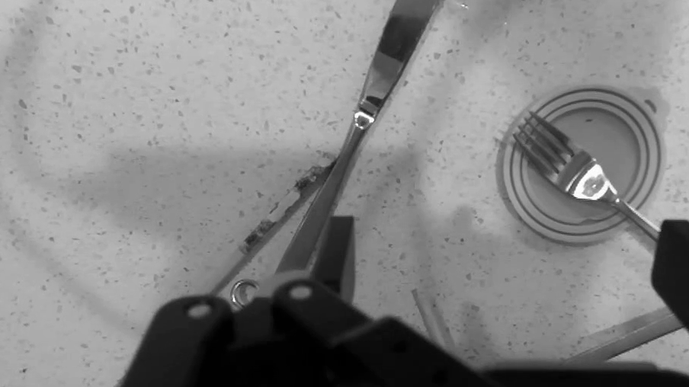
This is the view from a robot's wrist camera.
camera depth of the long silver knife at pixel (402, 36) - 296 millimetres
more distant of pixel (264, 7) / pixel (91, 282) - pixel (91, 282)
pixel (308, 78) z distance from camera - 310 millimetres
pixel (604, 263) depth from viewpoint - 328 millimetres
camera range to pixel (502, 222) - 326 millimetres
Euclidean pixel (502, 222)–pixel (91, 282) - 250 millimetres
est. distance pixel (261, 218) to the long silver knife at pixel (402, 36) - 133 millimetres
